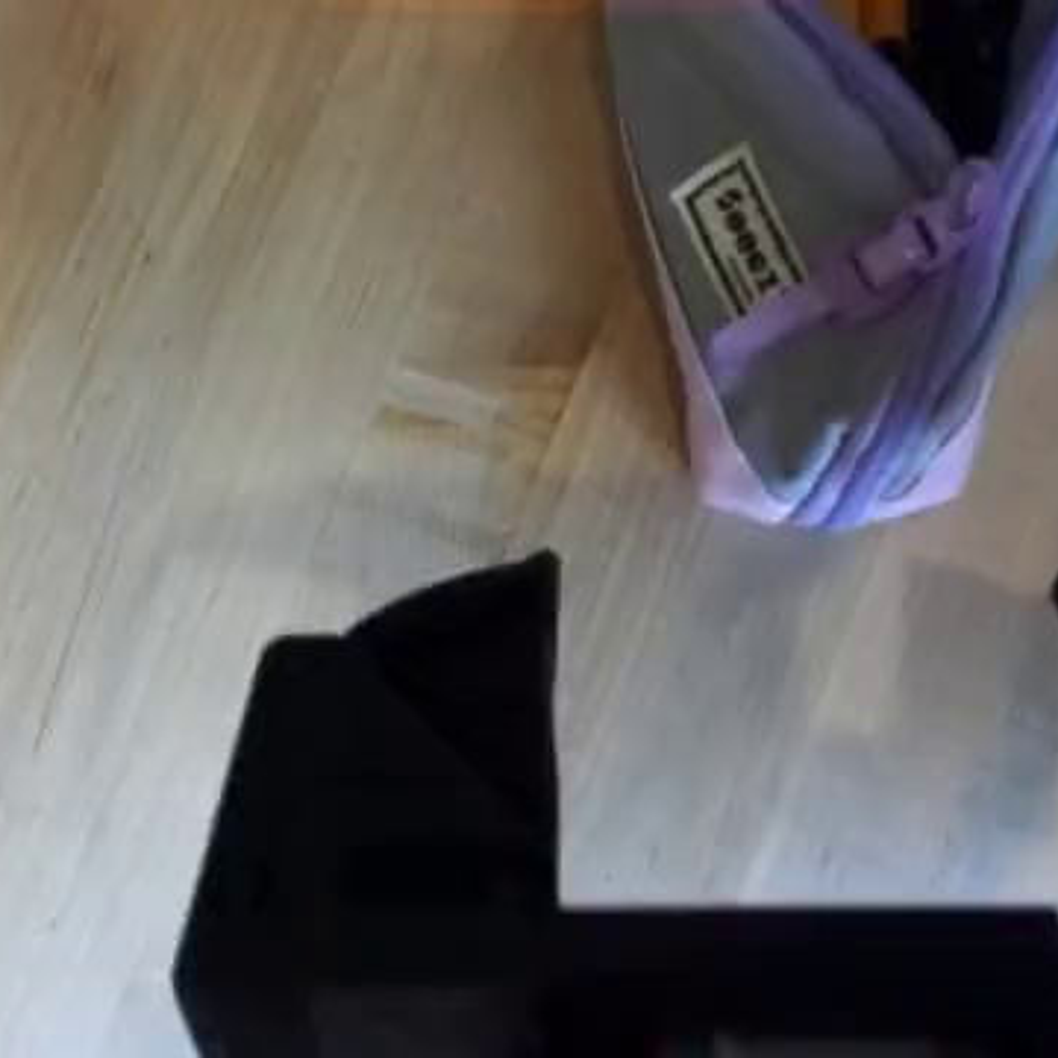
Input: The small sewn label — how long is it?
a: 0.033 meters
b: 0.022 meters
Output: a
Input: Not the length, the width: how wide is the small sewn label? I need it in m.
Output: 0.019 meters
Input: How much is the distance from the small sewn label seen at (727, 207) to the bag seen at (856, 245)?
a: 0.016 meters
b: 0.034 meters
c: 0.023 meters
d: 0.011 meters
Output: b
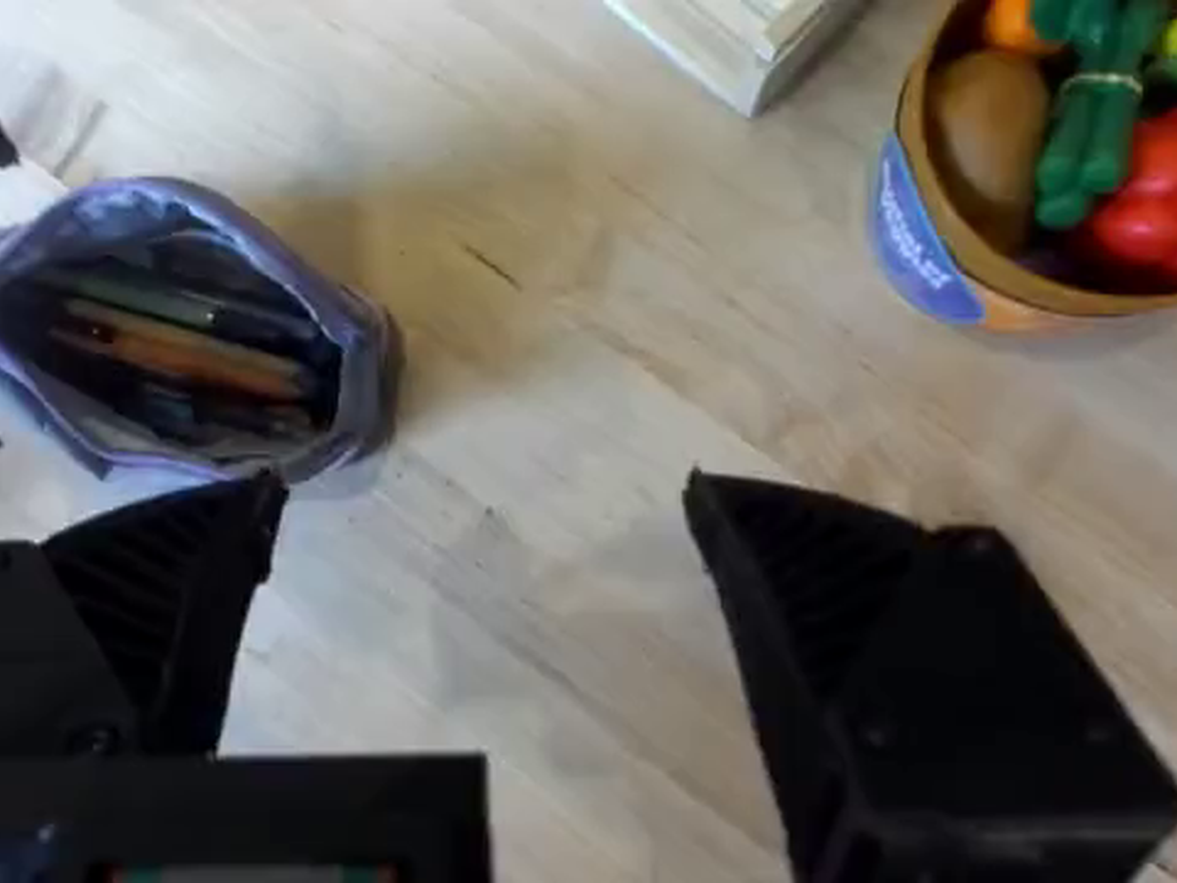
Input: Not the length, the width: how wide is the bag?
a: 0.157 meters
b: 0.047 meters
c: 0.086 meters
d: 0.026 meters
Output: a
